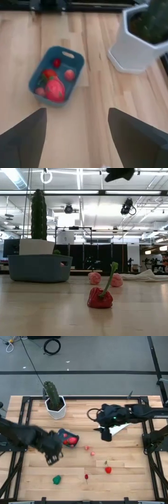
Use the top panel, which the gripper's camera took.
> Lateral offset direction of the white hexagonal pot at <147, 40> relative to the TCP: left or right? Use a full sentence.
Relative to my fingers, the white hexagonal pot at <147, 40> is on my right.
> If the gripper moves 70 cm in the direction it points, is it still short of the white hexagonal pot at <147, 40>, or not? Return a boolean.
False
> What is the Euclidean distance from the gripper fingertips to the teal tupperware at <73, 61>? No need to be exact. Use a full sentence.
The separation between the fingertips and the teal tupperware at <73, 61> measures 13 in.
